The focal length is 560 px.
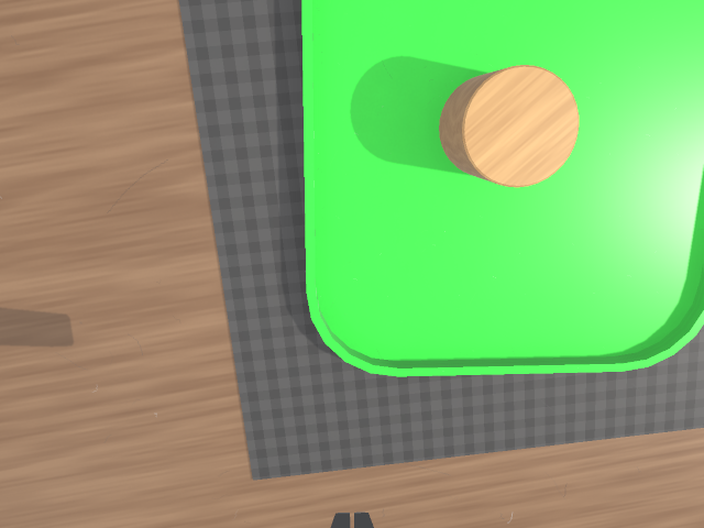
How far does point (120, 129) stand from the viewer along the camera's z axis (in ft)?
0.660

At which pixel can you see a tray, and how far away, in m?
(485,248), 0.216 m

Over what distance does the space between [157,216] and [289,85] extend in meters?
0.069

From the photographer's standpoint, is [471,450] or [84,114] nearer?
[84,114]

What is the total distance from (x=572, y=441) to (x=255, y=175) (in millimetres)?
175

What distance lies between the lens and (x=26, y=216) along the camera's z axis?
0.207 meters

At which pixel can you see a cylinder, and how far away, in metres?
[510, 125], 0.171 metres

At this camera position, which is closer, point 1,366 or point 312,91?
point 312,91

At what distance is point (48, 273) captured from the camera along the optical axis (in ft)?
0.697

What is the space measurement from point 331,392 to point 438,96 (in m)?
0.123

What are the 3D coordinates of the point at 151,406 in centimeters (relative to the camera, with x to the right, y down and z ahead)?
(-8.2, 5.8, 22.8)

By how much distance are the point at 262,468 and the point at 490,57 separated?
0.185m

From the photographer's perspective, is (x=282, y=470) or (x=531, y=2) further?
(x=282, y=470)

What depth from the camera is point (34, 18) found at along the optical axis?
0.626 ft

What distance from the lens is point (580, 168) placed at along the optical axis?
0.693 feet

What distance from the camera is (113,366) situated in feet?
0.732

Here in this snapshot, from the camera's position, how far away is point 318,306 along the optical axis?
0.212 meters

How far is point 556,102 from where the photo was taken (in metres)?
0.171

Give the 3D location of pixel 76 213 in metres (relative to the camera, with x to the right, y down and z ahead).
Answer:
(-0.102, -0.019, 0.208)
